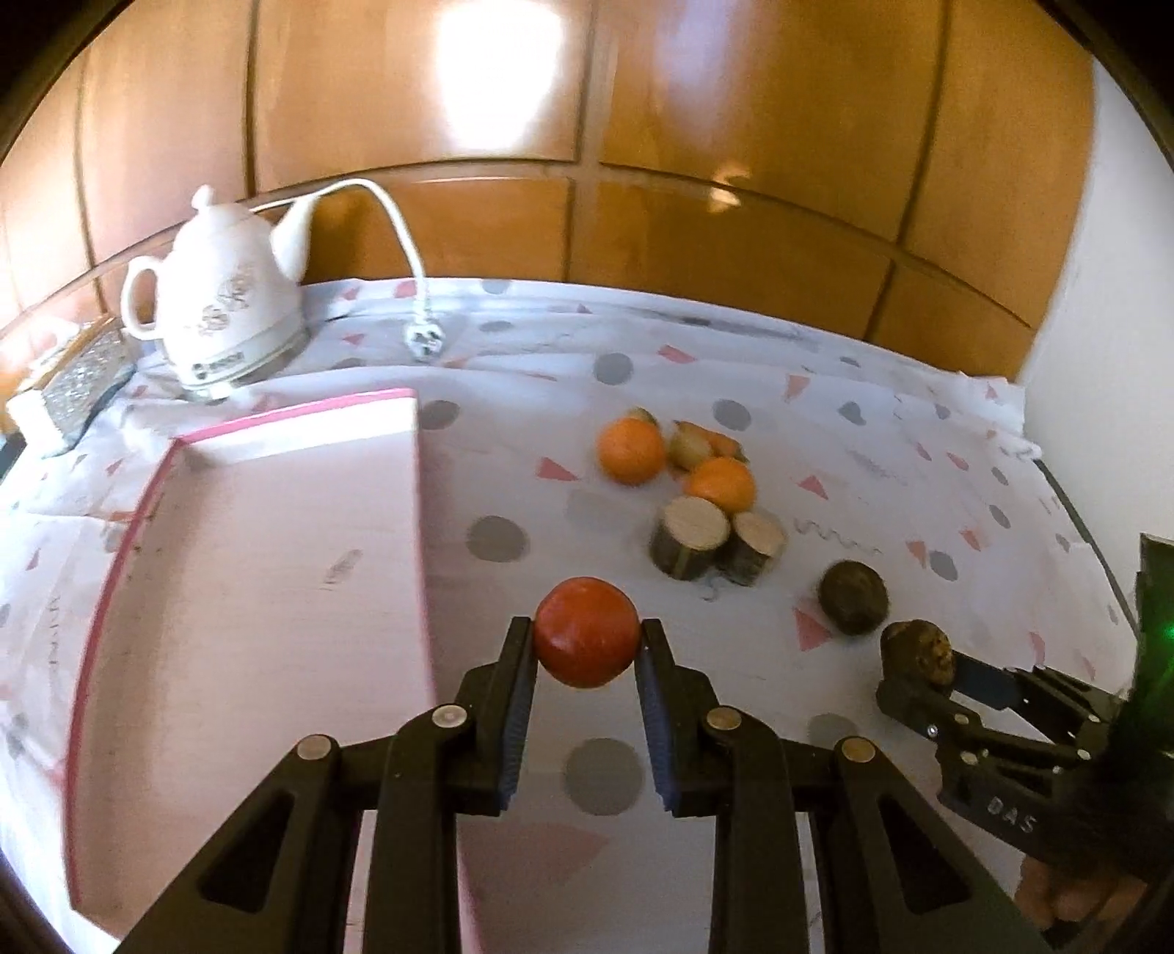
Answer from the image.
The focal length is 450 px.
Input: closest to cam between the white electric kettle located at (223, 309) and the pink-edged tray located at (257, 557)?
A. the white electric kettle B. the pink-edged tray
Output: B
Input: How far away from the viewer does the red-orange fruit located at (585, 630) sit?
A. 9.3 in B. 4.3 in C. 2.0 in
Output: B
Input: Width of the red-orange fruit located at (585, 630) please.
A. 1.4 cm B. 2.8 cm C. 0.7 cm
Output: B
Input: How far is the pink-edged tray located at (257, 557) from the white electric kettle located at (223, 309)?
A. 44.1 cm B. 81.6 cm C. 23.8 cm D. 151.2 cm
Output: C
